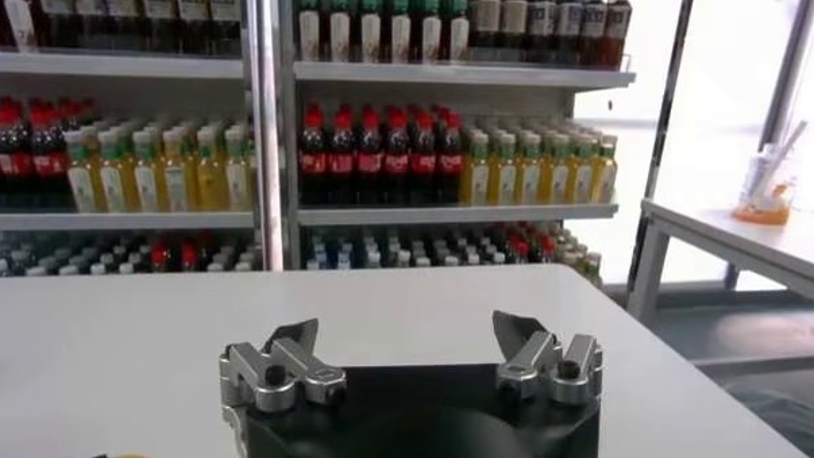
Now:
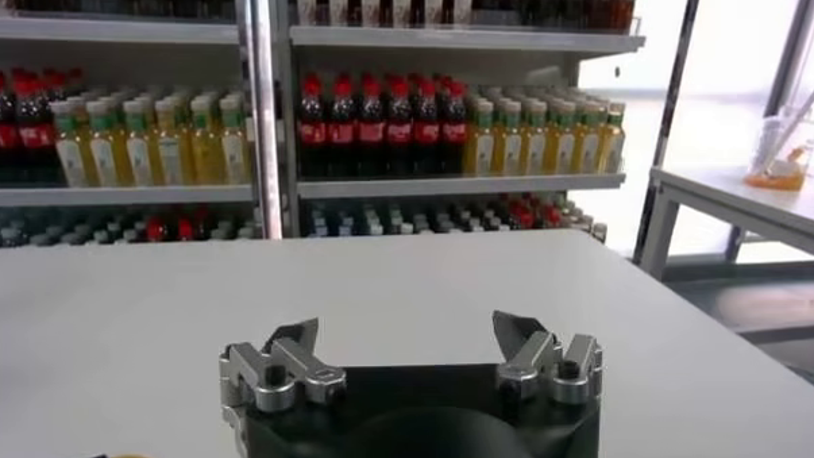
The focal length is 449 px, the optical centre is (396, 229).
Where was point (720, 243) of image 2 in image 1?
[719, 270]
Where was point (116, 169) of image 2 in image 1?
[124, 196]
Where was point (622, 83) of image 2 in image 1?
[616, 115]
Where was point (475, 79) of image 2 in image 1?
[472, 111]
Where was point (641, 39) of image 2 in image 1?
[632, 75]
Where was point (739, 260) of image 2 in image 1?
[738, 287]
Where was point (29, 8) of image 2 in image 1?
[48, 45]
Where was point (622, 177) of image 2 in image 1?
[615, 207]
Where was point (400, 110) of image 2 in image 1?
[398, 141]
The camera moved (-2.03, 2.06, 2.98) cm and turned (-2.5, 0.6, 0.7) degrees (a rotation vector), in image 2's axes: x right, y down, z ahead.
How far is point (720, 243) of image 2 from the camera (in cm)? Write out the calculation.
Same point in image 1: (719, 270)
Lens distortion: small
Corrected for the turn = (719, 270) rotated by (2.5, -0.6, -0.7) degrees = (711, 246)
Disparity in x = 711 - 720 = -9 px, too small to triangulate
Depth by eye ~ 220.6 cm
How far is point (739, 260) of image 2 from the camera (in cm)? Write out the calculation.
Same point in image 1: (738, 287)
Lens distortion: small
Corrected for the turn = (738, 287) rotated by (2.5, -0.6, -0.7) degrees = (730, 263)
Disparity in x = 730 - 739 = -9 px, too small to triangulate
Depth by eye ~ 221.2 cm
